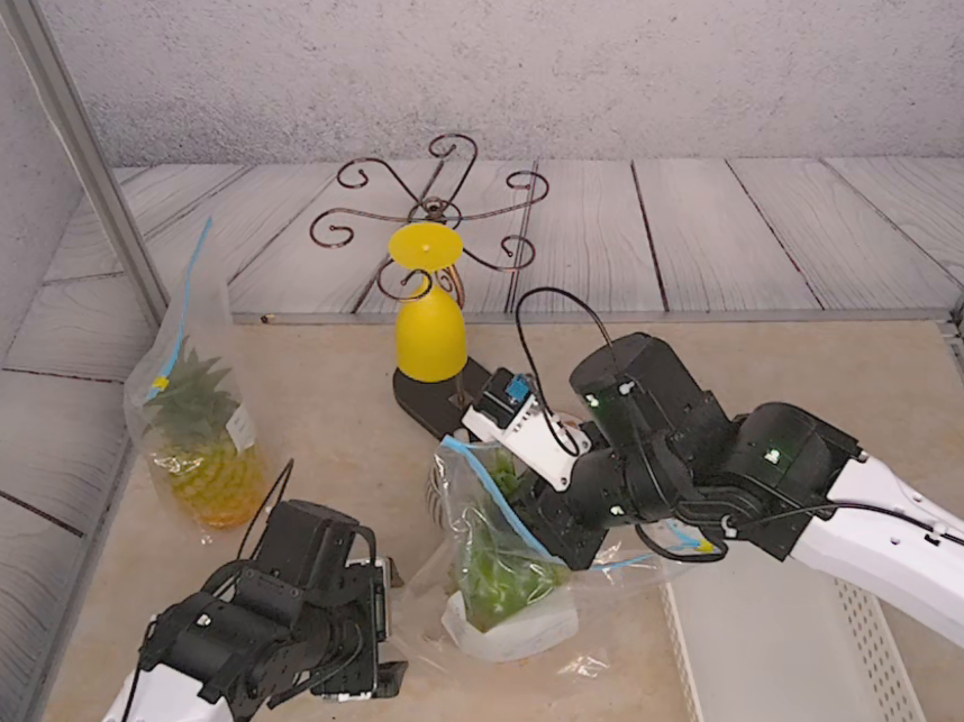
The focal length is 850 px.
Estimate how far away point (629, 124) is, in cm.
104.5
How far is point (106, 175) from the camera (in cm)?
106.7
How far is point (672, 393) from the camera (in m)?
0.52
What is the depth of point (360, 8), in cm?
93.6
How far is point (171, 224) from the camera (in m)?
1.15
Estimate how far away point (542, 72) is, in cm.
99.3
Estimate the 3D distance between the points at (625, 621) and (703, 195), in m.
0.56
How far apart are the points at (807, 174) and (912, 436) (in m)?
0.37
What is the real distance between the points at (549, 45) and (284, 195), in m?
0.40
